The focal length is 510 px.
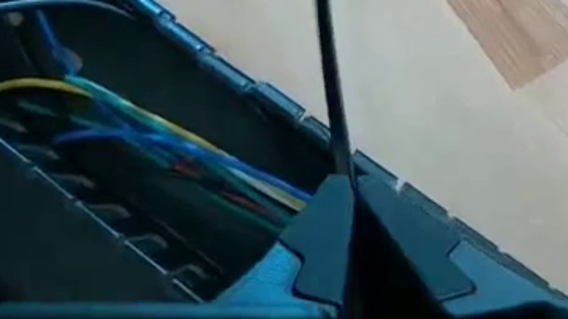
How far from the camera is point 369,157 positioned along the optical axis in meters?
0.167

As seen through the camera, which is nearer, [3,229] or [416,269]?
[416,269]

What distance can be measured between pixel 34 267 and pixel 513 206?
155 millimetres

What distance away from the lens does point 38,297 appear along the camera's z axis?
0.567 feet

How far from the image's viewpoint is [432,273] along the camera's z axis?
0.214ft

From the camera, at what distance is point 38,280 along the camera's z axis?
0.569ft

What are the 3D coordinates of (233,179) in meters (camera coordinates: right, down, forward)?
(-0.016, 0.006, 0.168)

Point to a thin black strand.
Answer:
(321,7)

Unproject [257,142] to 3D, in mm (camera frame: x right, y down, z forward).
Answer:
(-8, -6, 170)

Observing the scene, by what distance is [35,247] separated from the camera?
17.5 cm

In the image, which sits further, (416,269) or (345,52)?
(345,52)

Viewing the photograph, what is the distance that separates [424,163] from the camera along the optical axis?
164mm

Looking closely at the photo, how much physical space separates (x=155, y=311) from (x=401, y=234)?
4.8cm

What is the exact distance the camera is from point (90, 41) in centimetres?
18.1

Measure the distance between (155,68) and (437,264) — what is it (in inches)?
5.30

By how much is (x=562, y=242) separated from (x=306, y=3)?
0.114 metres

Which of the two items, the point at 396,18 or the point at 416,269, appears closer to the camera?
the point at 416,269

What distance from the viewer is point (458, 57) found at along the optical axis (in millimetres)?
168
